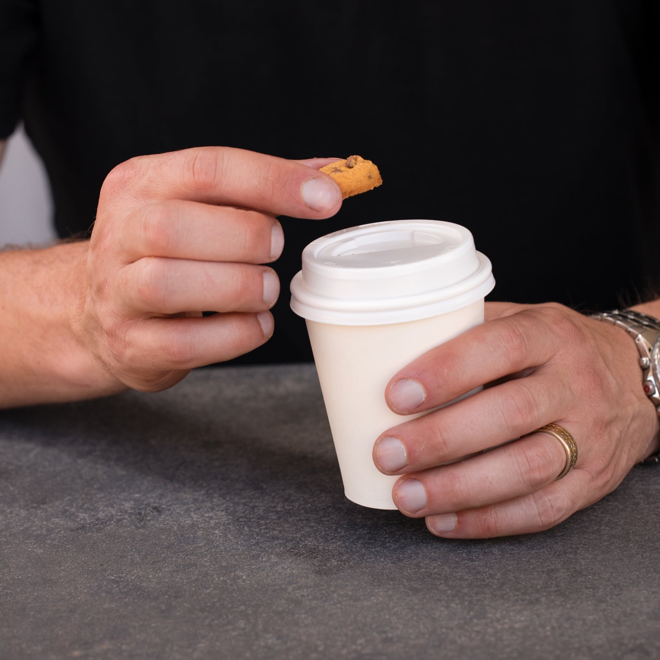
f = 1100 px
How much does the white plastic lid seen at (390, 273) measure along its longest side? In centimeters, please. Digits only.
8.0
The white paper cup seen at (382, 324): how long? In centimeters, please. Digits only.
11.5
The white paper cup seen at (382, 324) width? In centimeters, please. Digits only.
6.8
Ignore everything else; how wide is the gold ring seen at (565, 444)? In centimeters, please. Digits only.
2.0
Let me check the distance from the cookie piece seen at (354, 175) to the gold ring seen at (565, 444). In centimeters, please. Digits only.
14.6
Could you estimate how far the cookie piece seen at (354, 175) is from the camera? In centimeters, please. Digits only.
47.6
